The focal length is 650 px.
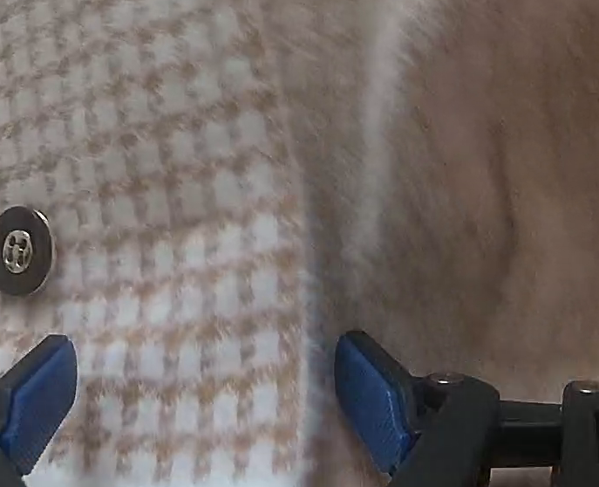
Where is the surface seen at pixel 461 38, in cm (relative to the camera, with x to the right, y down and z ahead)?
(3.6, -4.3, 13.3)

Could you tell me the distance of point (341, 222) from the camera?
6.05 inches

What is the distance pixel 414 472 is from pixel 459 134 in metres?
0.08

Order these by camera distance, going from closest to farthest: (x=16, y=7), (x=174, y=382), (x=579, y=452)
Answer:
(x=579, y=452)
(x=174, y=382)
(x=16, y=7)

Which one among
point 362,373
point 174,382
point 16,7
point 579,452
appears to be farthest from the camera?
point 16,7

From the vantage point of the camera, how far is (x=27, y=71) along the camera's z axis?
18.0 cm

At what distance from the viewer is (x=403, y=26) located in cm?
13.7

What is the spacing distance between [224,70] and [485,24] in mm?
65

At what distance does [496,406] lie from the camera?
95 mm

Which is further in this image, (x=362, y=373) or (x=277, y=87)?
(x=277, y=87)

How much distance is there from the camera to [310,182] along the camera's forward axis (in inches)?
6.13

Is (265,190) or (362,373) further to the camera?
(265,190)

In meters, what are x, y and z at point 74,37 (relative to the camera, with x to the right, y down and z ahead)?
(-0.064, -0.059, 0.173)

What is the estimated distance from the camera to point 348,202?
152 mm

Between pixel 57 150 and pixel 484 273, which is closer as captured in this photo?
pixel 484 273

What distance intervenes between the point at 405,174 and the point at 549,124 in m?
0.03

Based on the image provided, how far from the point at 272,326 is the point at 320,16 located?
75 mm

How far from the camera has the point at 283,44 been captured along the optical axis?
0.507 ft

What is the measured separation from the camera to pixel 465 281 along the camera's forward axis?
5.66 inches

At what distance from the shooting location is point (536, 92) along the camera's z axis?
5.18 inches

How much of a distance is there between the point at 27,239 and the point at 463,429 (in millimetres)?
128

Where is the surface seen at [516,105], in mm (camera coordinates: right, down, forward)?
(48, -29, 134)

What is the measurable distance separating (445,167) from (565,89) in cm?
3.2
